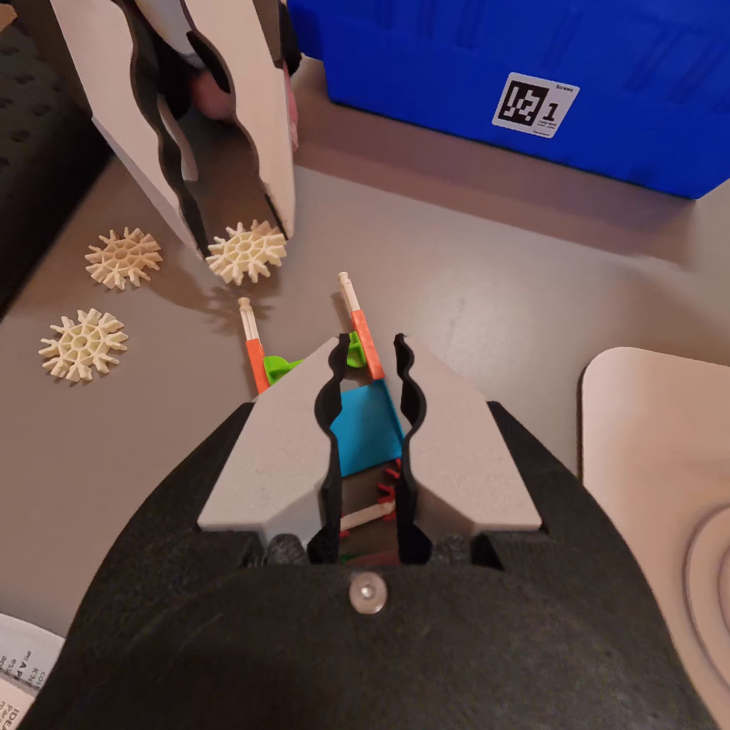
Can you tell how far point column 555, row 633 is from the camera, in mm?
44 millimeters
Can you tell how far point column 50, row 518 is from the camera, in mm?
145 millimeters
Can you tell how far point column 334, row 357 is from the camera, in mm?
117 millimeters
